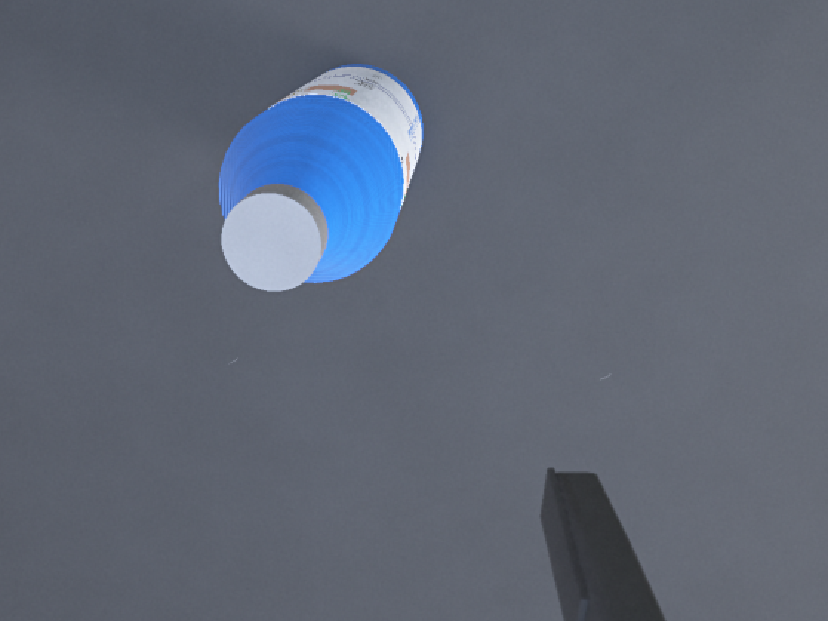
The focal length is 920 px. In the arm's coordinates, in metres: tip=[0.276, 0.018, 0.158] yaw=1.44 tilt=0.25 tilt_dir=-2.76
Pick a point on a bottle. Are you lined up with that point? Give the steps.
Bottle: pixel (319, 178)
Spot straight below the gripper: (382, 211)
Gap right in the image ≈ -0.018 m
Gap up in the image ≈ 0.016 m
Image right, in the arm's axes = (cos(yaw), sin(yaw)) = (cos(1.44), sin(1.44)) = (0.130, 0.991)
Image up, in the arm's axes = (-sin(yaw), cos(yaw)) = (-0.991, 0.130)
Move = gap right × image right + gap up × image up = -0.018 × (0.130, 0.991) + 0.016 × (-0.991, 0.130) = (-0.018, -0.016) m
New position = tip + move = (0.276, 0.018) + (-0.018, -0.016) = (0.258, 0.002) m
Length of the move = √((-0.018)² + (-0.016)²) = 0.024 m
Lined up (within 0.02 m)? 0.024 ≥ 0.02, so no
